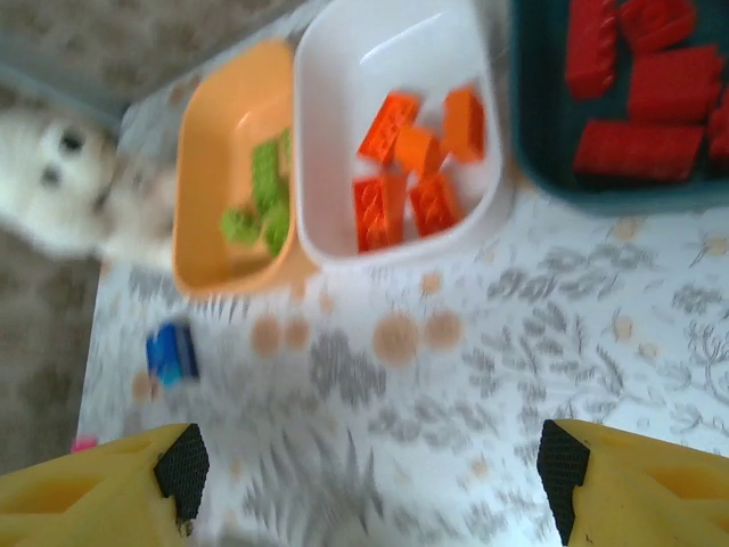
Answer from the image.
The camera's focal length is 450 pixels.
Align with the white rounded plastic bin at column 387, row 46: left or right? Right.
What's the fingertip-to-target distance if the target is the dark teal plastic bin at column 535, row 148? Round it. 24 centimetres.
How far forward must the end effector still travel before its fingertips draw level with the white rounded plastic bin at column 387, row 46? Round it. 39 centimetres.
